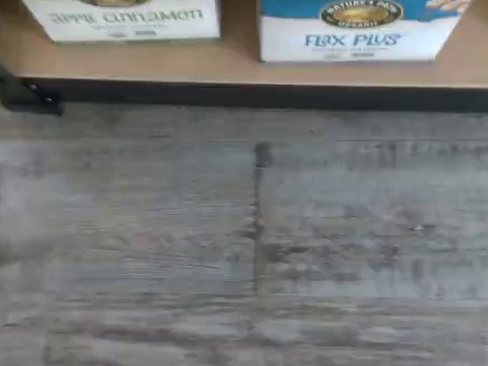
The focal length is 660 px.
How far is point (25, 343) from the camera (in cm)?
58.1
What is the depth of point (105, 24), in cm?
46.3
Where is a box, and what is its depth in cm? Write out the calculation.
Location: (75, 11)
Opposite edges: (31, 12), (218, 12)
Size in the image = 218 - 31 = 187 px
Real size ≈ 12.5 cm
Depth = focal length · real size / size in the image = 660 · 12.5 / 187 = 44.1 cm
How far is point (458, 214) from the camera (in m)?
0.56
